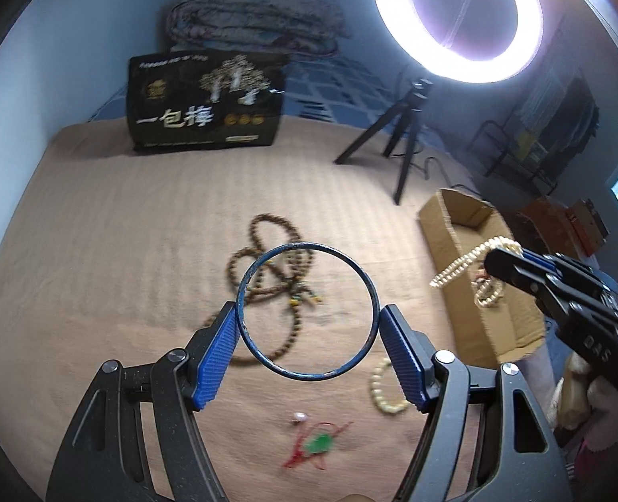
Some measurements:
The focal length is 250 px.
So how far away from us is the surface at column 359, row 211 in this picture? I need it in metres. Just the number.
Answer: 0.336
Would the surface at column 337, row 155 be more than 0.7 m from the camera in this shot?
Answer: no
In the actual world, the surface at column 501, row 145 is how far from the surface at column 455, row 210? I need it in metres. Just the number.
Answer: 1.759
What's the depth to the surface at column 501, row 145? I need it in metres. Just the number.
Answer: 1.337
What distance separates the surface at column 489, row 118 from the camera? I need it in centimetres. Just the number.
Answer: 154.5
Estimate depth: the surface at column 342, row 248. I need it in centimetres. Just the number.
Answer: 29.1
